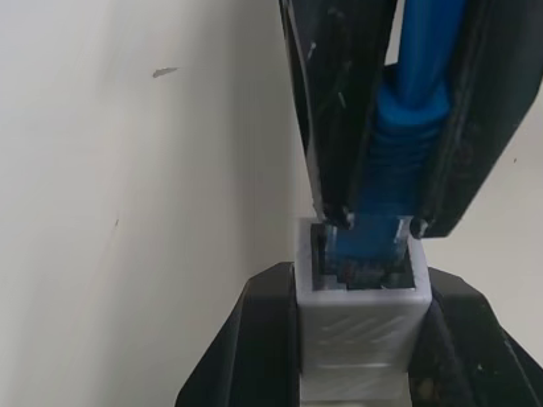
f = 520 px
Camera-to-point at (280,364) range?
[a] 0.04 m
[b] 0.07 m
b
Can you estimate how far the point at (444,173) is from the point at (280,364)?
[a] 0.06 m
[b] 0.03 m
b
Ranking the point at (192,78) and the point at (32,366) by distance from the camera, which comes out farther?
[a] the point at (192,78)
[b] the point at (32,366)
a
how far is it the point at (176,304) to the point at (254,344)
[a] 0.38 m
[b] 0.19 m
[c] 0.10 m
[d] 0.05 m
d
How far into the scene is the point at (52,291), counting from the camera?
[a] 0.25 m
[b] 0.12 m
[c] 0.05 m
b
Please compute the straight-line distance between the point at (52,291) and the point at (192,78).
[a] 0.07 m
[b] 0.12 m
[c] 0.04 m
a
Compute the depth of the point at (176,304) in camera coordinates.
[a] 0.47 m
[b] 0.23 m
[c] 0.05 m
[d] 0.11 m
d
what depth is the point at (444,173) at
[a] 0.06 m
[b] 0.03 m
a
